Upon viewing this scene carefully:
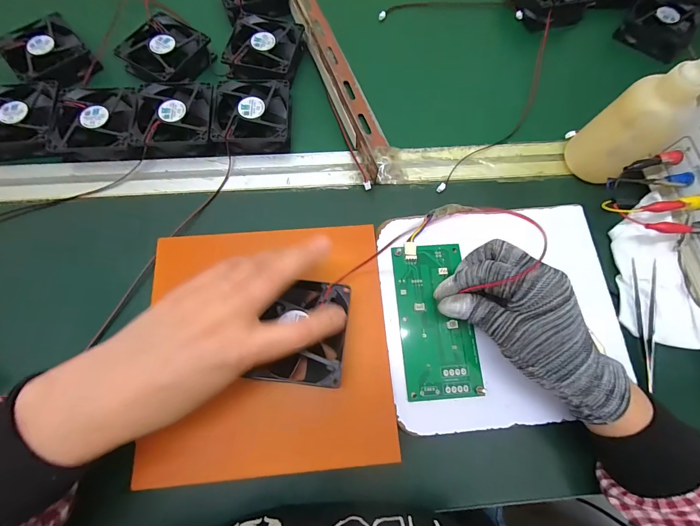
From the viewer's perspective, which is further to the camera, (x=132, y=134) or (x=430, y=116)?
(x=430, y=116)

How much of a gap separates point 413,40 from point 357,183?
0.319 meters

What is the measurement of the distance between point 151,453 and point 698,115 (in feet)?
1.797

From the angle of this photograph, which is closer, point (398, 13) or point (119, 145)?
point (119, 145)

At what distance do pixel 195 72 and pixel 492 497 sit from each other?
53.5 centimetres

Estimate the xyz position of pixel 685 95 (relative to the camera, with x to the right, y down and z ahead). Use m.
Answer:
(0.277, -0.138, 0.270)

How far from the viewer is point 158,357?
0.191m

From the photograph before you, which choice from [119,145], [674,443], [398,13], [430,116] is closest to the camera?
[674,443]

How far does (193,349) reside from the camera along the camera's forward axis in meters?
0.196

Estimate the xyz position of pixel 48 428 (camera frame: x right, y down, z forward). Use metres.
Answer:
(-0.153, 0.084, 0.166)

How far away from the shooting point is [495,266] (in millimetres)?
240

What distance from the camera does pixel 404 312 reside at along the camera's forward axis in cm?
29.3

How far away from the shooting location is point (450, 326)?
0.938 ft

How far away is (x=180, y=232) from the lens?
321 millimetres

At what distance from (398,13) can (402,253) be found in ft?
1.350

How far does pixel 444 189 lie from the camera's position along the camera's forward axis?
348mm

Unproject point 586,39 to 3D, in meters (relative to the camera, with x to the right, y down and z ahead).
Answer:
(0.324, -0.307, 0.448)

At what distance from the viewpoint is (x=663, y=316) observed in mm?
299

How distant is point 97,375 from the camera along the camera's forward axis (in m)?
0.178

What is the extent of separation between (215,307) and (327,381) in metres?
0.097

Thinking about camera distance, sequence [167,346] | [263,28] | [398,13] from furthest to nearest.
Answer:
[398,13] > [263,28] > [167,346]

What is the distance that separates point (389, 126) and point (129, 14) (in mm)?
386

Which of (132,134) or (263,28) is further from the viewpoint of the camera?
(263,28)
